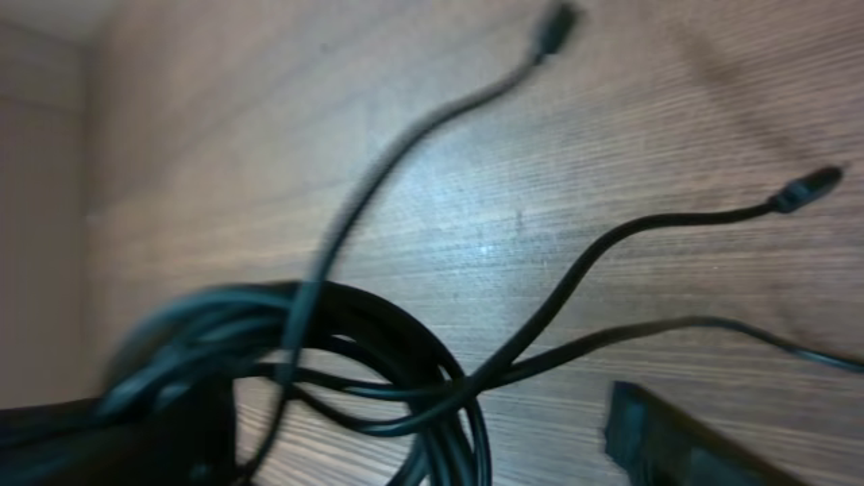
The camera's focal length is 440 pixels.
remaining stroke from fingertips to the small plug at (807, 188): 8 centimeters
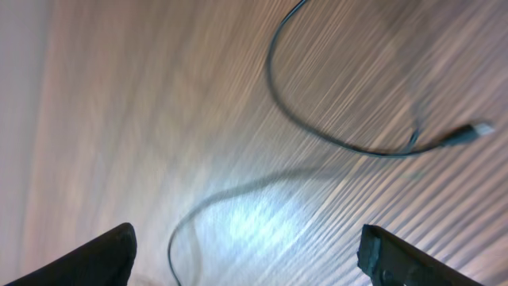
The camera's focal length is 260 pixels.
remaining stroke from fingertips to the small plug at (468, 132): 10 centimeters
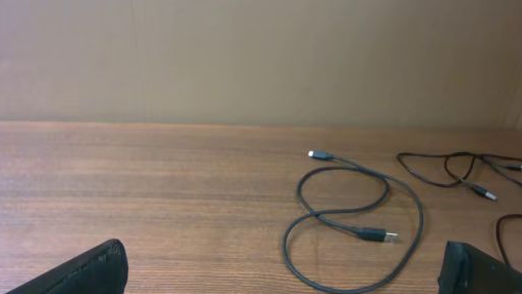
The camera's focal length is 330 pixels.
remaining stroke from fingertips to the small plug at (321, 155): 40 centimeters
